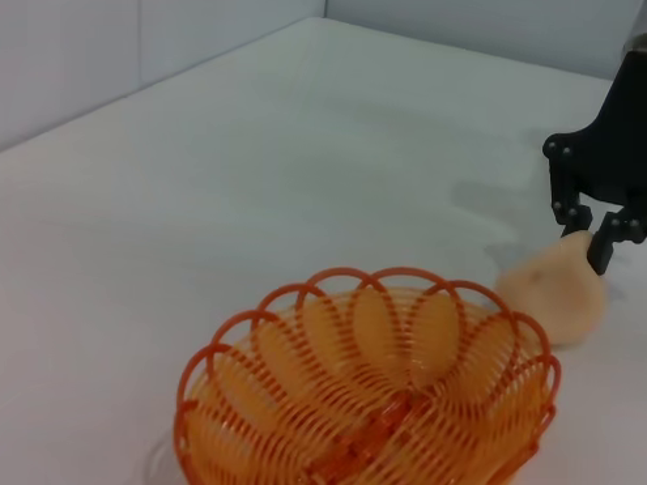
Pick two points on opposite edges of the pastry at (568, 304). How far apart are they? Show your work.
True size ≈ 5.1 cm
Edge pixels: (537, 254), (587, 335)
Size in the image = √((587 − 537)² + (335 − 254)²) = 95 px
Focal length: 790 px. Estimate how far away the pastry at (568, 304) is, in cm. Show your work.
Depth = focal length × true size ÷ size in the image = 790 × 5.1 ÷ 95 = 42.4 cm
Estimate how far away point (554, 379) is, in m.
0.398
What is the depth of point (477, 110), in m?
0.772
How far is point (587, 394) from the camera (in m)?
0.410
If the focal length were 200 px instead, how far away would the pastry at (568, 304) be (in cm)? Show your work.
Depth = focal length × true size ÷ size in the image = 200 × 5.1 ÷ 95 = 10.7 cm
